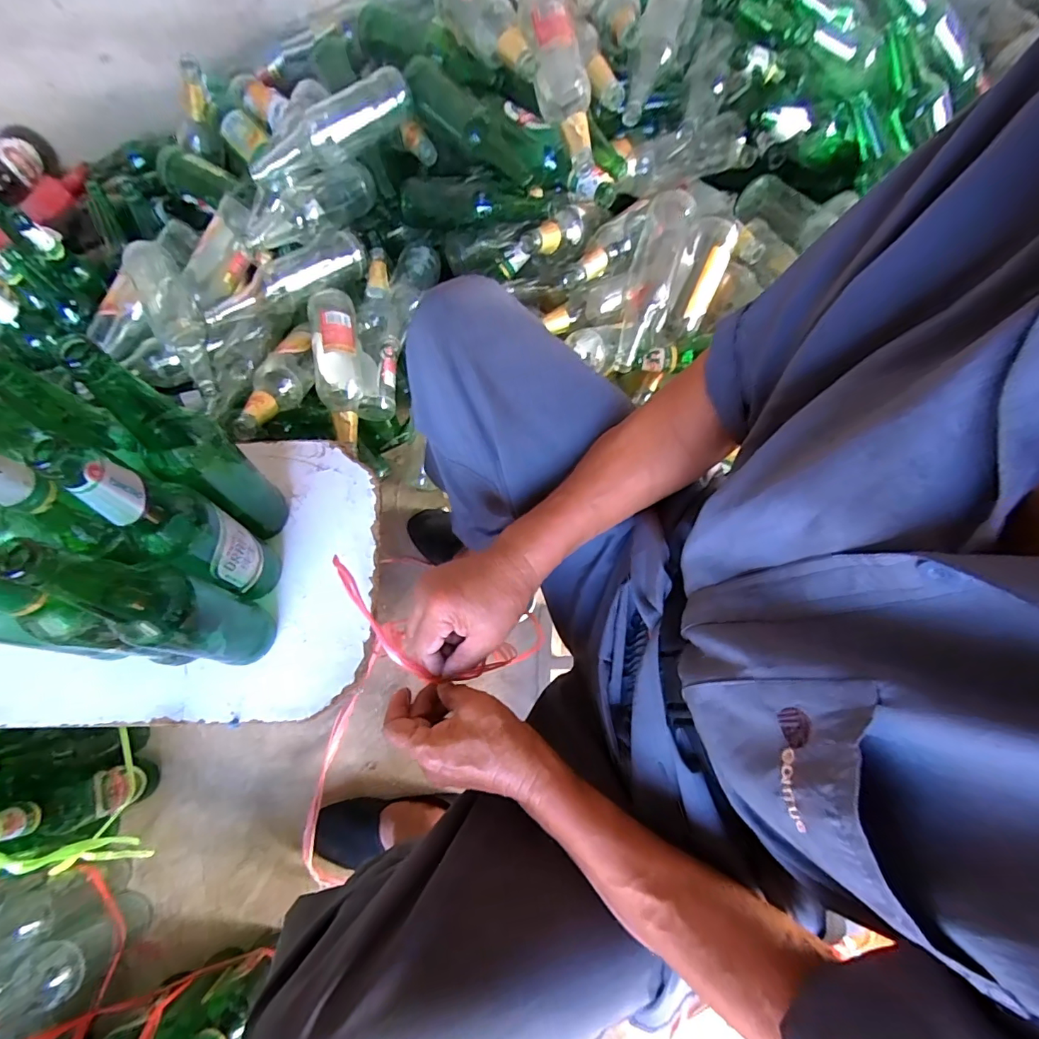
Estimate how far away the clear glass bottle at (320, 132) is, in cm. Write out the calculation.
Edges: (251, 176), (409, 90)
Actual size ≈ 26.4 cm
Size in the image = √((409 − 251)² + (176 − 90)²) = 180 px
Focal length ≈ 490 px
Distance = focal length × actual size / size in the image = 490 × 26.4 / 180 = 71.9 cm
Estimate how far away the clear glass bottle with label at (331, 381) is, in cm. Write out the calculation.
Edges: (329, 288), (348, 452)
Actual size ≈ 24.7 cm
Size in the image = √((348 − 329)² + (452 − 288)²) = 165 px
Distance = focal length × actual size / size in the image = 490 × 24.7 / 165 = 73.4 cm
